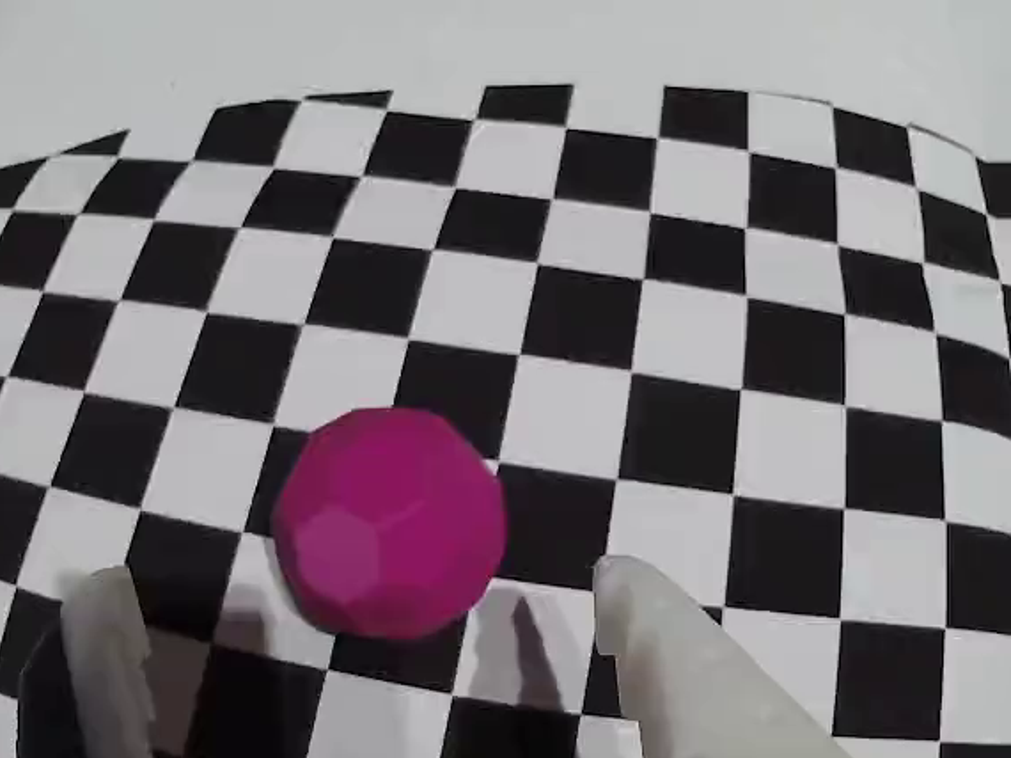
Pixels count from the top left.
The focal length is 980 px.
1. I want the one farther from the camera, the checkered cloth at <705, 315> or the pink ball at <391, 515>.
The checkered cloth is deeper.
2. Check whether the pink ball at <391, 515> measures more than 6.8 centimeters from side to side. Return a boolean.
false
